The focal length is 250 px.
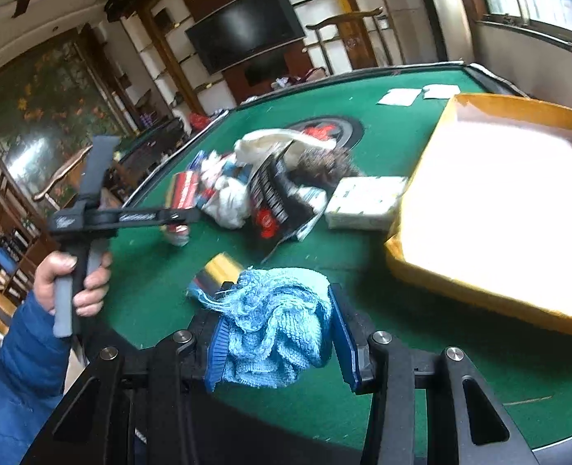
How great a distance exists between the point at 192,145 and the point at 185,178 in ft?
1.607

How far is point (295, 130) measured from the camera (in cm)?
47.5

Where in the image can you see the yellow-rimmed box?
(529,116)

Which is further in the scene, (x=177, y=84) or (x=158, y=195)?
(x=177, y=84)

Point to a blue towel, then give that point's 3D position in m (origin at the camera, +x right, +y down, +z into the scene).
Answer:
(275, 322), at (-0.004, 0.035, 0.096)

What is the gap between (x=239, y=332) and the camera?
9.9 cm

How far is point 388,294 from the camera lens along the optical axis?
177 mm

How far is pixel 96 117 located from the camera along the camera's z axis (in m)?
2.465

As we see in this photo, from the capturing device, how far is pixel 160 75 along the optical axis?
254.5 cm

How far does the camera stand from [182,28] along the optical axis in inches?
81.18

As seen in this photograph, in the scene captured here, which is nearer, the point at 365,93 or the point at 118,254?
the point at 118,254

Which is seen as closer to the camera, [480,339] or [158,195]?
[480,339]

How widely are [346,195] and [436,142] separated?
0.111 metres

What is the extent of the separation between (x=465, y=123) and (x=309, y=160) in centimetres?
25.0

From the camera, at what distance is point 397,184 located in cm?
22.0

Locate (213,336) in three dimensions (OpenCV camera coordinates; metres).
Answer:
(-0.025, 0.037, 0.082)

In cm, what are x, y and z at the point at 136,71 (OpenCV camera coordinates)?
(-204.9, -222.5, 251.3)

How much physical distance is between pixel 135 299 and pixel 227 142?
0.445 meters

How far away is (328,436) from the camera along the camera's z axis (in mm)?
118
